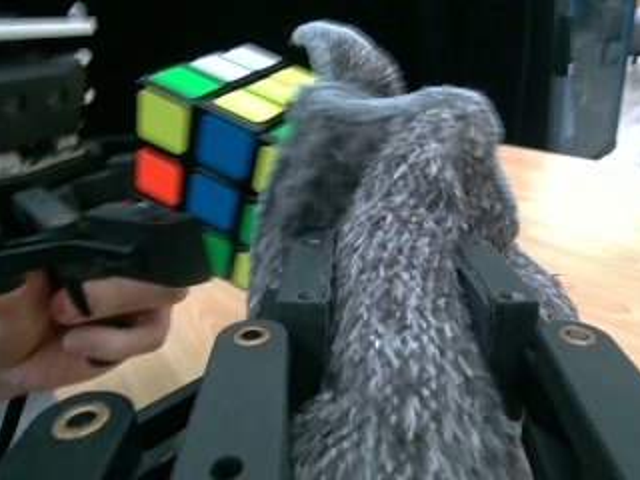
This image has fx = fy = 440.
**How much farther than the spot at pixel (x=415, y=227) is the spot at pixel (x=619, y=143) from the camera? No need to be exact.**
Roughly 180 cm.

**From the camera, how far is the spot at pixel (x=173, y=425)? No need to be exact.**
Roughly 7 cm.

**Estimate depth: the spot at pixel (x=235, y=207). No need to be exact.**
Roughly 13 cm.

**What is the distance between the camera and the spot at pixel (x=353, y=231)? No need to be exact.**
Roughly 9 cm.

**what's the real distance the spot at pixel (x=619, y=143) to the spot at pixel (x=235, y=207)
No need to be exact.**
Roughly 229 cm.

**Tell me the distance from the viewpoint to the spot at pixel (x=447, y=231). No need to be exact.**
Roughly 9 cm.

